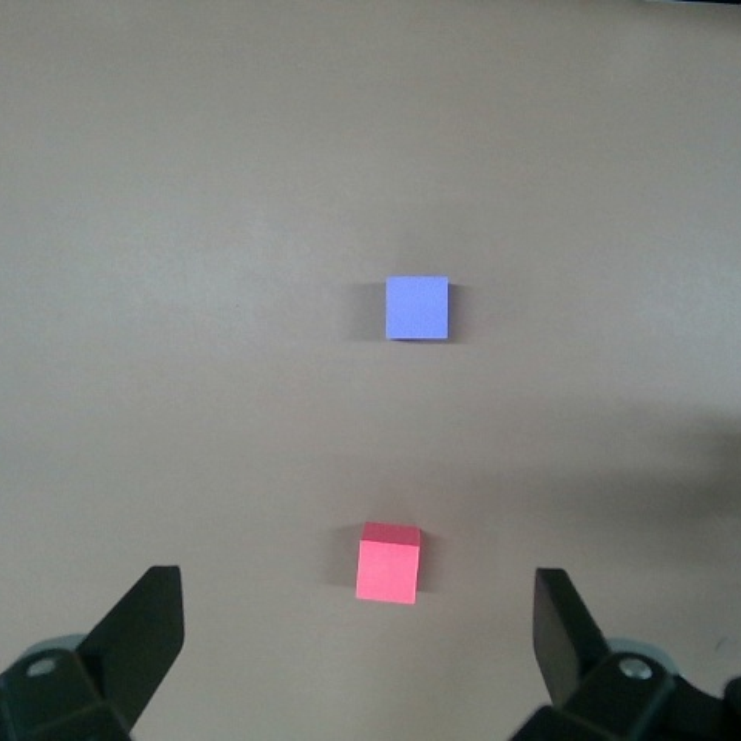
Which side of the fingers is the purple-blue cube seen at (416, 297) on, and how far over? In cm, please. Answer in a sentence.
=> To line the gripper up with the purple-blue cube seen at (416, 297), it needs to move 3.0 cm right.
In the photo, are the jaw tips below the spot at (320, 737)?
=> No.
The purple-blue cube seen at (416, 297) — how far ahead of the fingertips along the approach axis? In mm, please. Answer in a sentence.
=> In the gripper's forward direction, the gap from the tips to the purple-blue cube seen at (416, 297) measures 433 mm.
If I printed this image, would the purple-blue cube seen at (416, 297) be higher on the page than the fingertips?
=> Yes.
